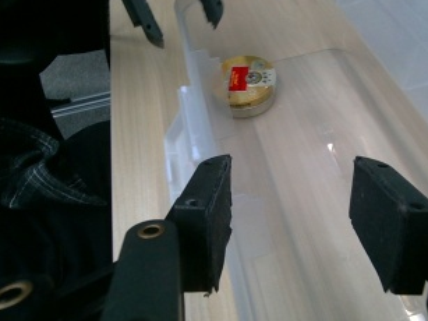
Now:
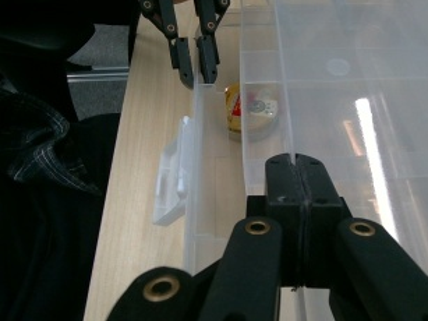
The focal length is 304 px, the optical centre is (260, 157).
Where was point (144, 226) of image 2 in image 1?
hidden
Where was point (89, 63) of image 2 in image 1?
[67, 96]
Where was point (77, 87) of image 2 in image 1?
[60, 122]
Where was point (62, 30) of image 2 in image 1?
[29, 42]
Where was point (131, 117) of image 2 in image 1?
[122, 117]
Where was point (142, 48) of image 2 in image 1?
[120, 48]
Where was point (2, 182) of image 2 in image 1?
out of view
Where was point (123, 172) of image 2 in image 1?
[125, 172]
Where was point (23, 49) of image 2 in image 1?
out of view
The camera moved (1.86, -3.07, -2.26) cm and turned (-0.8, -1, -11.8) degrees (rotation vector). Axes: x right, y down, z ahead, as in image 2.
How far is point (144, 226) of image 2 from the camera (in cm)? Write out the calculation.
Same point in image 1: hidden, so can't triangulate
Estimated depth ≈ 27.8 cm
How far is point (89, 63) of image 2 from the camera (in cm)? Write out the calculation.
Same point in image 1: (67, 96)
Lens distortion: small
With the camera's turn undone = (67, 96) rotated by (0.8, 1, 11.8) degrees = (90, 55)
Shift in y = 55 - 63 = -8 px, too small to triangulate
Estimated depth ≈ 139.7 cm
